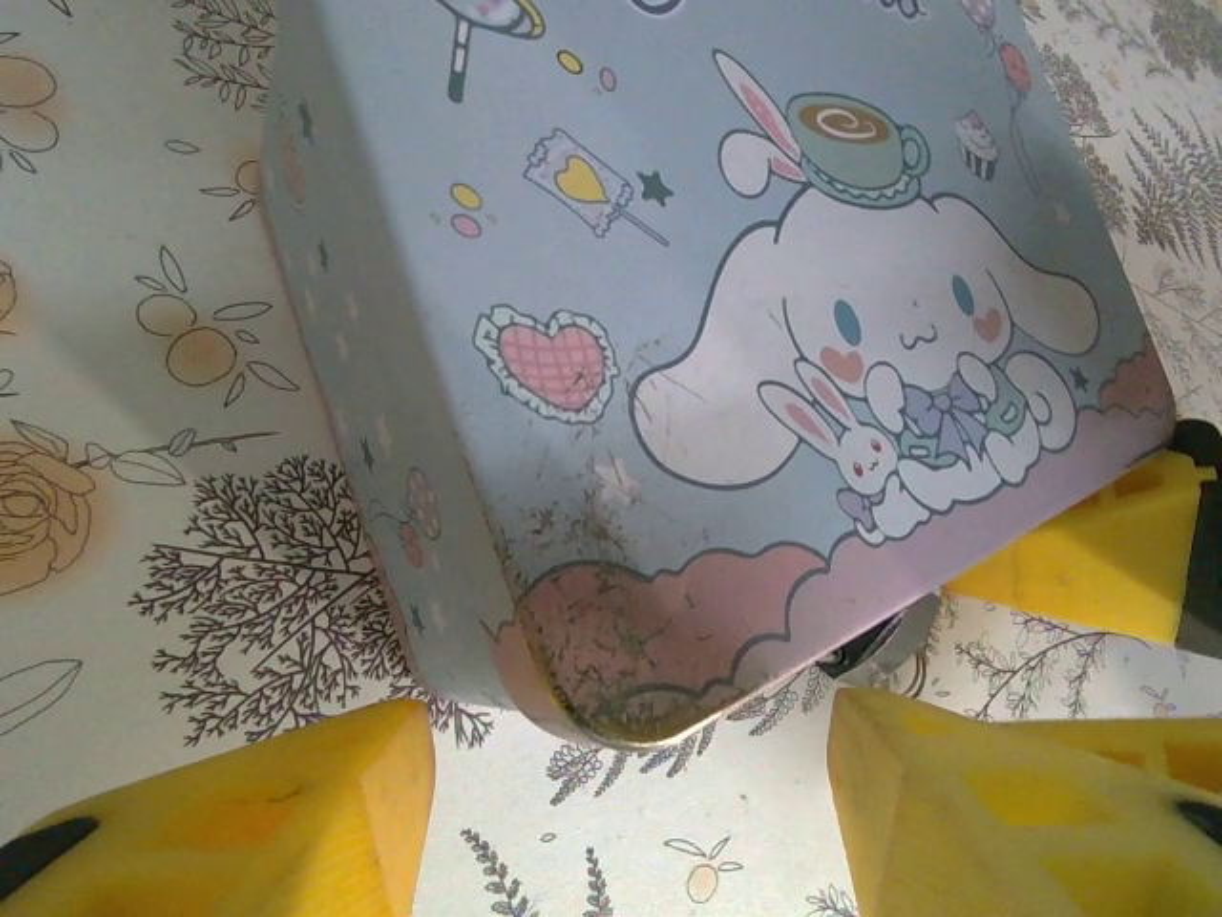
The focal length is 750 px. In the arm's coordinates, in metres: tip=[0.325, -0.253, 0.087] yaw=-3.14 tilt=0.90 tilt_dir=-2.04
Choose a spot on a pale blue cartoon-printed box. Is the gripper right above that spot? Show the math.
Pale blue cartoon-printed box: at (718, 314)
Spot straight below the gripper: (631, 732)
Gap right in the picture ≈ 0.012 m
Gap up in the picture ≈ 0.059 m
Picture right, in the arm's axes = (cos(yaw), sin(yaw)) = (cos(-3.14), sin(-3.14)) = (-1.000, -0.002)
Picture up, in the arm's axes = (-sin(yaw), cos(yaw)) = (0.002, -1.000)
Move = gap right × picture right + gap up × picture up = 0.012 × (-1.000, -0.002) + 0.059 × (0.002, -1.000) = (-0.012, -0.059) m
Target = tip + move = (0.325, -0.253) + (-0.012, -0.059) = (0.313, -0.312) m
Distance to move = √((-0.012)² + (-0.059)²) = 0.060 m
Lined up (within 0.02 m)? 0.060 ≥ 0.02, so no
